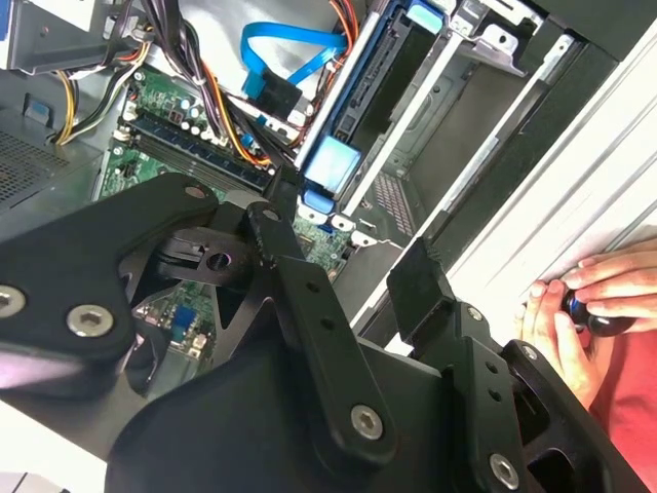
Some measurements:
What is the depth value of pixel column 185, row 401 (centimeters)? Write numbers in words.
six centimetres
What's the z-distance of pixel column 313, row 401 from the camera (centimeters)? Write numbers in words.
seven centimetres
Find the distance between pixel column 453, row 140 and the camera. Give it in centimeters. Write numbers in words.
thirty centimetres
